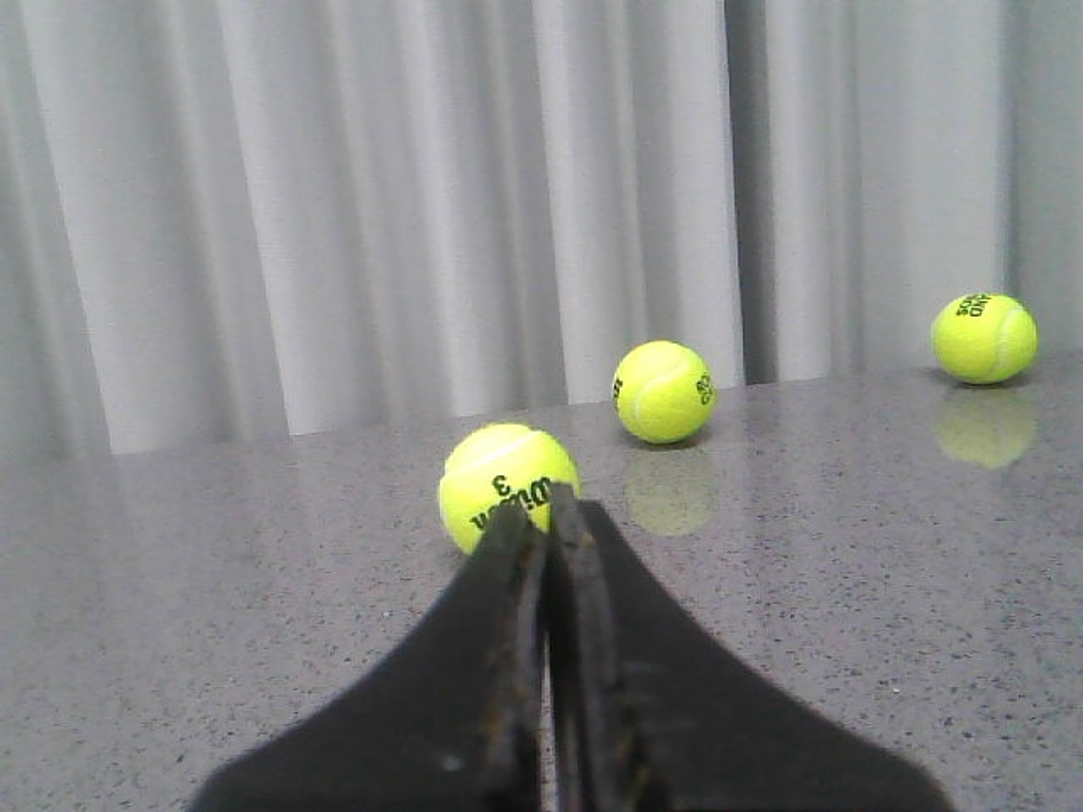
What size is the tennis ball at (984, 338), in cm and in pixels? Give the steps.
Actual span ~ 6.4 cm
Edge pixels: (984, 293), (984, 383)
Apparent span = 383 - 293 = 90 px
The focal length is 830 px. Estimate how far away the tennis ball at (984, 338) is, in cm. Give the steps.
Depth = focal length * actual span / apparent span = 830 * 6.4 / 90 = 59.0 cm
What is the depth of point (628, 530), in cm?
42.7
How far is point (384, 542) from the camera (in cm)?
44.8
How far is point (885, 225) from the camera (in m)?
0.675
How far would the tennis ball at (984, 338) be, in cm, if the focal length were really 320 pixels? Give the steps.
Depth = focal length * actual span / apparent span = 320 * 6.4 / 90 = 22.8 cm
